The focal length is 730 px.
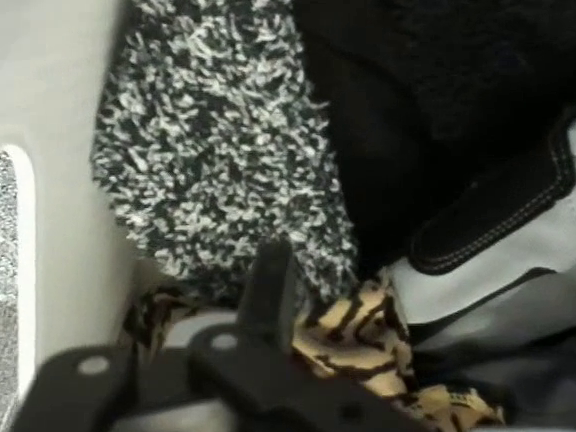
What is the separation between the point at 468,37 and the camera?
21.3cm

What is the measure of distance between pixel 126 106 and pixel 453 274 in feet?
0.354

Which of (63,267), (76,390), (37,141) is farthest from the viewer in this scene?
(63,267)

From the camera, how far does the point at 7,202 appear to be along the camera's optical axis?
0.185m

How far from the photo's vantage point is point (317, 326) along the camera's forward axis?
0.721 feet

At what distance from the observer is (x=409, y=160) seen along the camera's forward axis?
9.00 inches

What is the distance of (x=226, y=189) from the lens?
21.9cm

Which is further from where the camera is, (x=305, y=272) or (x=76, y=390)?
(x=305, y=272)

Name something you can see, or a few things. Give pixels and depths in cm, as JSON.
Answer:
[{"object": "leopard-print cloth", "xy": [355, 340], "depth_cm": 22.0}, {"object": "sock", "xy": [224, 94], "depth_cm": 20.6}]

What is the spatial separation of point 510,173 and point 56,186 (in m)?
0.126

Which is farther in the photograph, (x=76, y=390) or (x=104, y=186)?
(x=104, y=186)

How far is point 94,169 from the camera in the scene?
0.719ft

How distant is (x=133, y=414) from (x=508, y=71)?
155mm

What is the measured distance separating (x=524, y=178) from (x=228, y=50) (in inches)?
3.61

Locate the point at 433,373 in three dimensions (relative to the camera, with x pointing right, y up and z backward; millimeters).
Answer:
(45, -49, -229)

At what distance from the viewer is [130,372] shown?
111 millimetres

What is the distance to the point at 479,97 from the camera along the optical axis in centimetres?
21.9

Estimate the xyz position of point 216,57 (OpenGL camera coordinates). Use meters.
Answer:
(-0.020, 0.044, -0.203)
